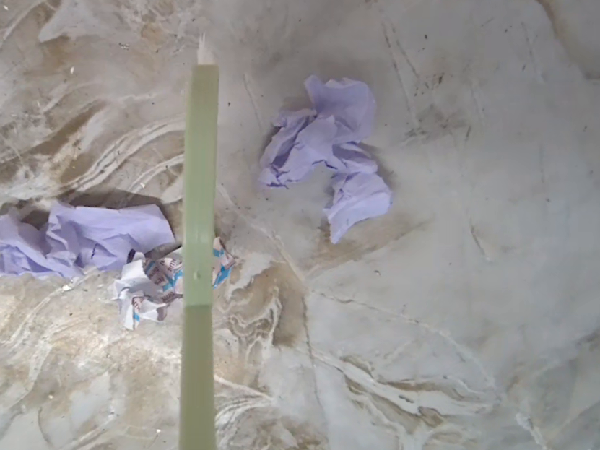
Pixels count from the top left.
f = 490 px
Question: What's the length of the vector from the surface at 323,141 to the surface at 567,151 (mm)? Just the number.
Answer: 134

Question: Which of the surface at 318,108 and the surface at 501,372 is at the greater distance from the camera?
Answer: surface at 501,372

Question: Estimate the distance from the camera to the surface at 323,141. Measure in mm. Just the number.
Answer: 228

Question: At what distance from the camera does the surface at 434,302 appear (mm)? Just the number.
Answer: 282

Question: the depth at the surface at 593,49 (mm)? Just the number.
Answer: 277

Question: How far away does the surface at 285,206 sit from the point where this was shot (mm)? Just the number.
Answer: 256

